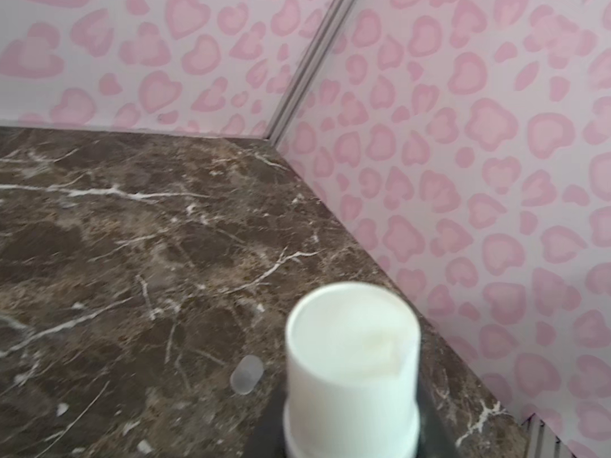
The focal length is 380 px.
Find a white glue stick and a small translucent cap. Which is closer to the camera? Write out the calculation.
White glue stick: pixel (350, 355), depth ≈ 6.2 cm
Small translucent cap: pixel (246, 375), depth ≈ 39.3 cm
Comparison: 6.2 < 39.3
Answer: white glue stick
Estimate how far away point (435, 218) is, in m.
0.726
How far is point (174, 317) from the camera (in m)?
0.404
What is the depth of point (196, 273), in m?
0.462
